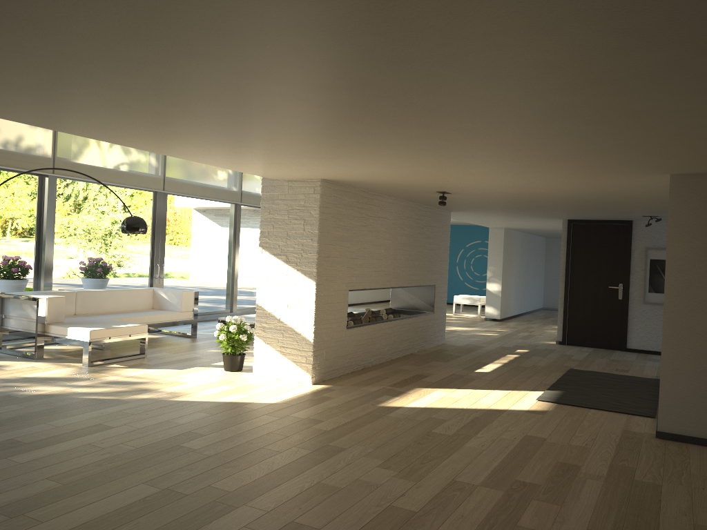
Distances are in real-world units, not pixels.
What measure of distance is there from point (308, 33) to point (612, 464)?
3.31 m

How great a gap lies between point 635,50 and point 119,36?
1711 mm

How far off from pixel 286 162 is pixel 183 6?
9.98ft

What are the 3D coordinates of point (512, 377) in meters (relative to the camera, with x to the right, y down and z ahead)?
(1.72, 1.31, 6.62)

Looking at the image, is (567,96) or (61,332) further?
(61,332)

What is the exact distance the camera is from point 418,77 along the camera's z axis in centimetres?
239

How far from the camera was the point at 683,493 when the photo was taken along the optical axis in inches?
135

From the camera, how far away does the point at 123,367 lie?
6203 mm

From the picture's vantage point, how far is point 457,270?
658 inches

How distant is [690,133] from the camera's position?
10.3ft

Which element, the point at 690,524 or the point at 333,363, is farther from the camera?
the point at 333,363

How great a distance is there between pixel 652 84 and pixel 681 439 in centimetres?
314

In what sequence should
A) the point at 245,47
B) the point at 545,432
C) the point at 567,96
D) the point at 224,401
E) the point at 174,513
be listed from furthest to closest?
the point at 224,401 > the point at 545,432 > the point at 174,513 > the point at 567,96 > the point at 245,47

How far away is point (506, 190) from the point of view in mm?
6053

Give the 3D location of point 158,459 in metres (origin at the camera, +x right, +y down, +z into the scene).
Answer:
(-1.14, 1.18, 3.58)

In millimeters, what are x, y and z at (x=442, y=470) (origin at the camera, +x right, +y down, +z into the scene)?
(529, 1262, 3623)

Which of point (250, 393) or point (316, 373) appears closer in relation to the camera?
point (250, 393)

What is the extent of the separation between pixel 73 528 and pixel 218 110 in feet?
6.73

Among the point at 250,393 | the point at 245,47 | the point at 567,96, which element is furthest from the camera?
the point at 250,393

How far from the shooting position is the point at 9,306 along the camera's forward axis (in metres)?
6.74

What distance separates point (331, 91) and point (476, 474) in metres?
2.34

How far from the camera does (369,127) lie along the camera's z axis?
336 cm

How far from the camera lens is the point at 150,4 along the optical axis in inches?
70.4
